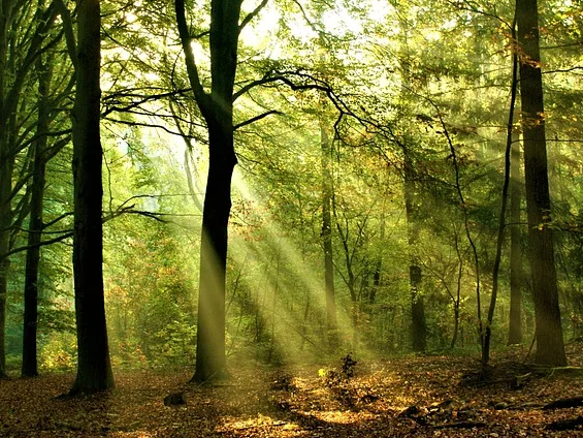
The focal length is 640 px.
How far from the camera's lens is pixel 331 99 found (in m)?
13.2

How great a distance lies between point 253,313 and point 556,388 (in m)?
16.5

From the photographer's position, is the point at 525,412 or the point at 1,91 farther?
the point at 1,91

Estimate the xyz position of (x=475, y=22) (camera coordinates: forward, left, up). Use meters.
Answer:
(17.03, -4.79, 5.14)

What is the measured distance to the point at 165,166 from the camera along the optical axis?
33034 mm

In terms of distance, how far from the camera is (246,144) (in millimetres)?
15113

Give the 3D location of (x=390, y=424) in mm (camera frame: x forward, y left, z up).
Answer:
(7894, -1199, -2490)

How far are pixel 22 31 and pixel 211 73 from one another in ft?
25.5

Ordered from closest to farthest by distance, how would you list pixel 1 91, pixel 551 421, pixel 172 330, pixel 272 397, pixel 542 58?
pixel 551 421 → pixel 272 397 → pixel 1 91 → pixel 542 58 → pixel 172 330

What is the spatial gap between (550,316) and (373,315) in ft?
41.2

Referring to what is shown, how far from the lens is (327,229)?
22.0 meters

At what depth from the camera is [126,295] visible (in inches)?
1127

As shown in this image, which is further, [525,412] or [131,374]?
[131,374]

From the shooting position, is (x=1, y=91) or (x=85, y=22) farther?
(x=1, y=91)

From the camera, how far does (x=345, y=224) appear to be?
23.7 meters

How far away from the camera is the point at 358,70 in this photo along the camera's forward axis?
527 inches

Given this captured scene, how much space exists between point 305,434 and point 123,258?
74.5 ft

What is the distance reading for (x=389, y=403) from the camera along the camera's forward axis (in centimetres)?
968

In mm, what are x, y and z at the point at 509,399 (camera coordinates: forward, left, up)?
(8743, -2903, -2406)

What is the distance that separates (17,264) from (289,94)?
1764cm

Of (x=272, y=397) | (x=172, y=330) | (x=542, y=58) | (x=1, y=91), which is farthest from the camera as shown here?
(x=172, y=330)

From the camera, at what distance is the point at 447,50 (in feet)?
63.4

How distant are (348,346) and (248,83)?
36.9ft
